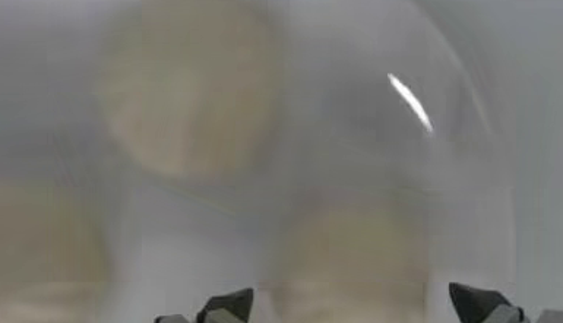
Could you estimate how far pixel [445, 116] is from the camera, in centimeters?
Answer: Around 25.2 cm
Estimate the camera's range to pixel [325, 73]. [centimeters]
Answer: Around 24.0 cm
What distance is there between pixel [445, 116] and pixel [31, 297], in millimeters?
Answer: Around 214 mm
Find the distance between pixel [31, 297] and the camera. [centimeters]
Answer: Around 21.3 cm
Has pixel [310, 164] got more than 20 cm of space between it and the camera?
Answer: Yes
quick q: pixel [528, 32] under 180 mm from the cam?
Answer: No
